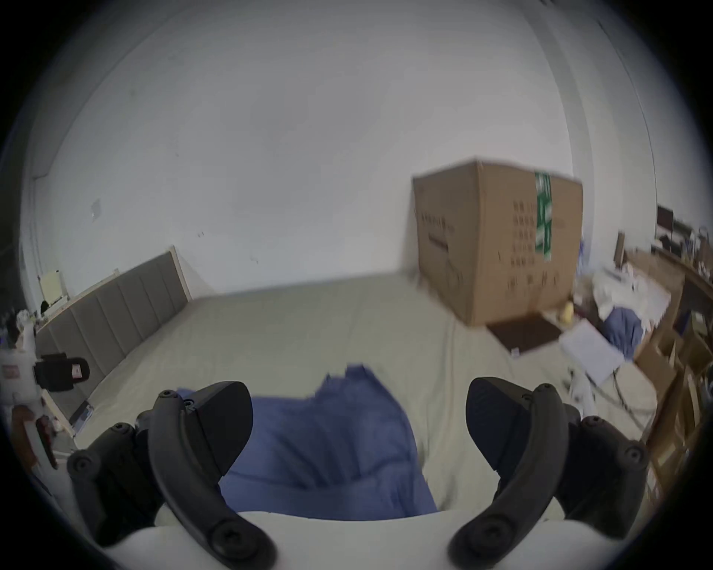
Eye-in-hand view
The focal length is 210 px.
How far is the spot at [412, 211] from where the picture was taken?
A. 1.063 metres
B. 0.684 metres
A
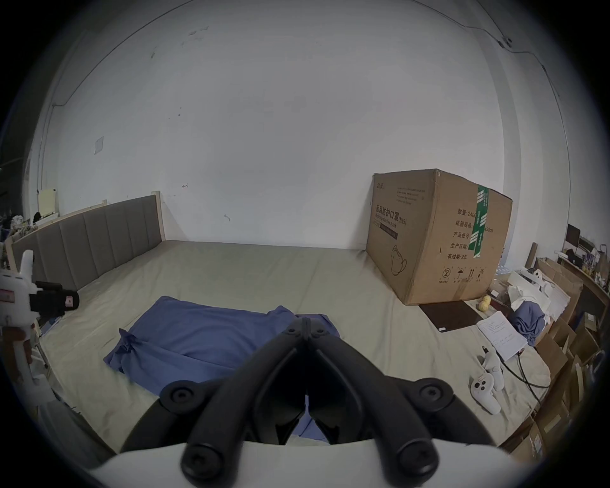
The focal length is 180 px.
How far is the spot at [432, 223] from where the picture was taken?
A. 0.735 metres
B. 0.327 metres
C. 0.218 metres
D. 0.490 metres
D
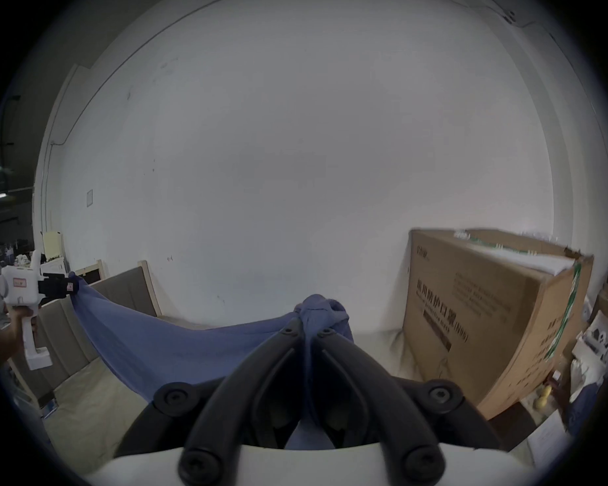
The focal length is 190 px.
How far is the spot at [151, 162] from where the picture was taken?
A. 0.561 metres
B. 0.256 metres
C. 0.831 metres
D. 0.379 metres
C
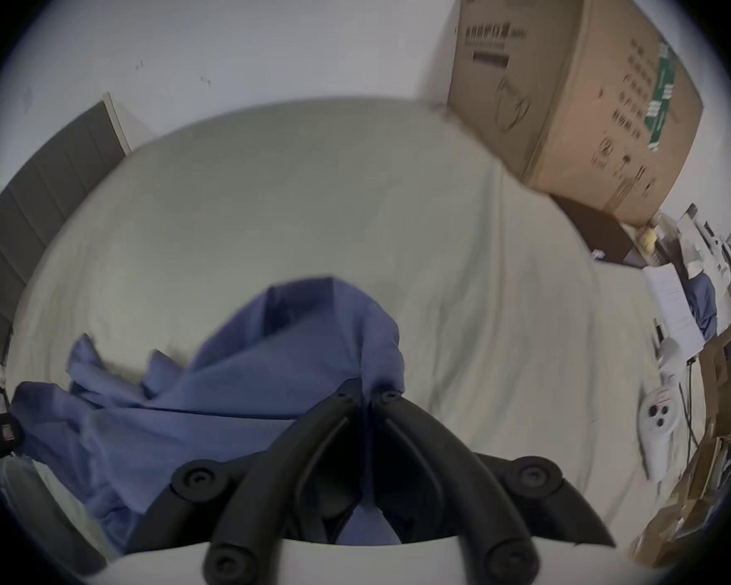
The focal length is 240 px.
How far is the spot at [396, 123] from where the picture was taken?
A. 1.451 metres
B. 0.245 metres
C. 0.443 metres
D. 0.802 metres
C
